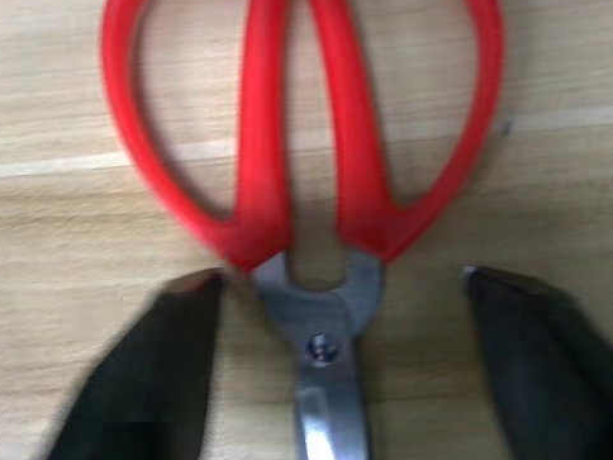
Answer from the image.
depth of the point at (372, 290)
Report lengths in m.

Around 0.105 m.

How far into the scene is the red-handled scissors at (298, 99), counting from the camera? Report lengths in m.

Around 0.115 m.

Is the camera more than 0.05 m away from the point at (438, 313)? Reply YES or NO.

YES.

